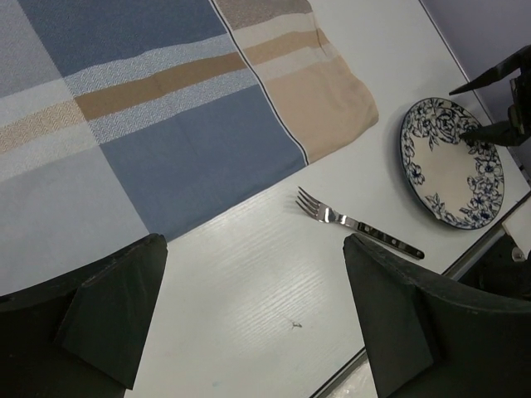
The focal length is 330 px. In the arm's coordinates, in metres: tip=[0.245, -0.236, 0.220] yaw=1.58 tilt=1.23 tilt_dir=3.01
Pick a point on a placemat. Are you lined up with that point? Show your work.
Placemat: at (166, 108)
Spot straight below the gripper: (191, 277)
Offset right in the picture ≈ -0.042 m
Offset up in the picture ≈ 0.183 m
Picture right, in the arm's axes = (cos(yaw), sin(yaw)) = (cos(1.58), sin(1.58)) = (-0.009, 1.000)
Picture up, in the arm's axes = (-sin(yaw), cos(yaw)) = (-1.000, -0.009)
Move = offset right × picture right + offset up × picture up = -0.042 × (-0.009, 1.000) + 0.183 × (-1.000, -0.009) = (-0.183, -0.044) m
New position = tip + move = (0.245, -0.236) + (-0.183, -0.044) = (0.062, -0.280) m
Distance to move = √((-0.183)² + (-0.044)²) = 0.188 m
Lined up (within 0.02 m)? 0.188 ≥ 0.02, so no
